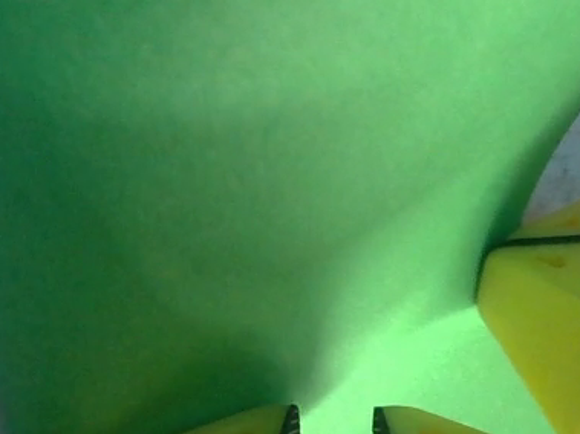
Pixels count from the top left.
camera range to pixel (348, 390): 10cm
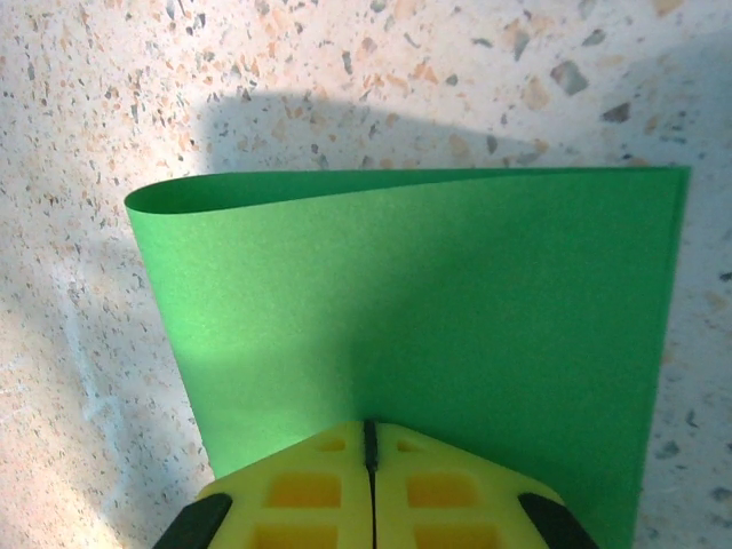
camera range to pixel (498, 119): 6cm
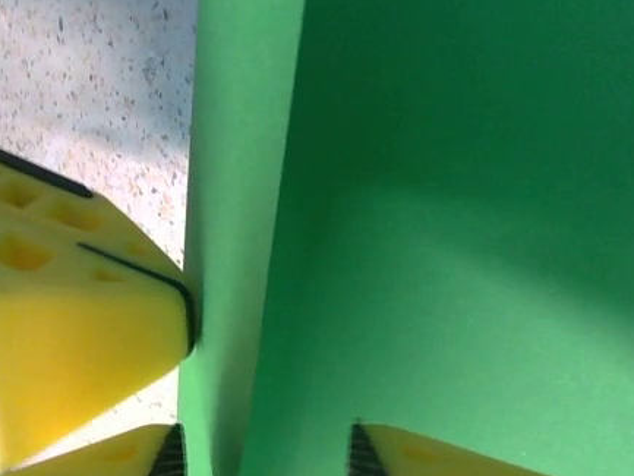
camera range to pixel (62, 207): 11cm
